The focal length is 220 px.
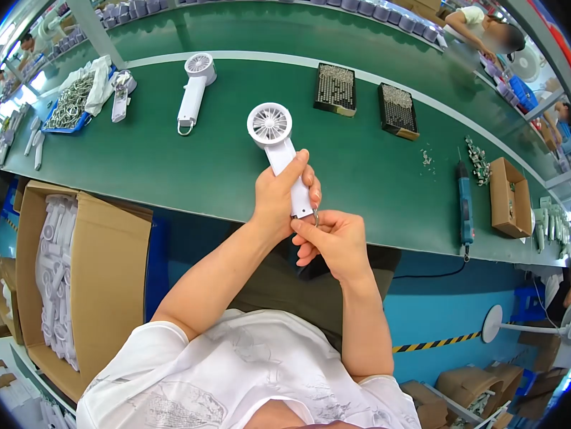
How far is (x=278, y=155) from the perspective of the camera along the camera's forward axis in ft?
1.021

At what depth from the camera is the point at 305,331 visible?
392mm

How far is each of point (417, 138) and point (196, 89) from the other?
1.628 feet

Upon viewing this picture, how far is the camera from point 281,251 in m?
0.502

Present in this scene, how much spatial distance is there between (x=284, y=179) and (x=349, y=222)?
4.26 inches

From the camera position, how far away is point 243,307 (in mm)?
444

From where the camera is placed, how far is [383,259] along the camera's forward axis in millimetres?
475

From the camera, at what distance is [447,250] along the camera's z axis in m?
0.391

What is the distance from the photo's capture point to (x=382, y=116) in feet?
1.367

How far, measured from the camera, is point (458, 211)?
15.74 inches

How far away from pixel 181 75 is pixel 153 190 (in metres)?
0.292

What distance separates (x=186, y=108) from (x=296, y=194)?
0.285m

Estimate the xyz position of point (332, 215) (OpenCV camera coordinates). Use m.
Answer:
(0.069, 0.002, 0.316)

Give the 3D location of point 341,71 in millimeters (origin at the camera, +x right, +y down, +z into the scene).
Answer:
(132, -334, 423)

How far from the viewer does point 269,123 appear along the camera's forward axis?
0.950 ft

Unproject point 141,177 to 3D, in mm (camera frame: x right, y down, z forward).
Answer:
(-303, -78, 384)
